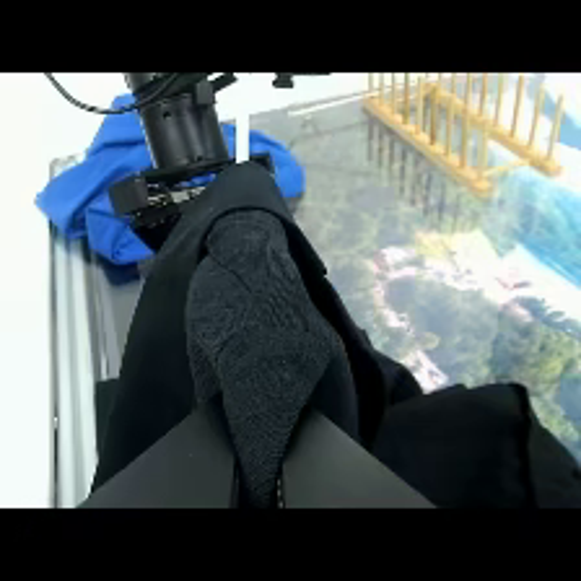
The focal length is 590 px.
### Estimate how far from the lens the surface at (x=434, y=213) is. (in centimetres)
I'd say 76.8 centimetres.

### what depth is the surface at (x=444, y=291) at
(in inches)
25.6 inches.

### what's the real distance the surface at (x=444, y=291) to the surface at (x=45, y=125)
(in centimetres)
It's about 78.1 centimetres.

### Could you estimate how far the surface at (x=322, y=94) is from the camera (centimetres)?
I'd say 110.0 centimetres.

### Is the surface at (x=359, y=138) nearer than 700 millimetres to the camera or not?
no

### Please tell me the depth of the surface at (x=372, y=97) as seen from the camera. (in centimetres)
Maybe 105.2 centimetres.

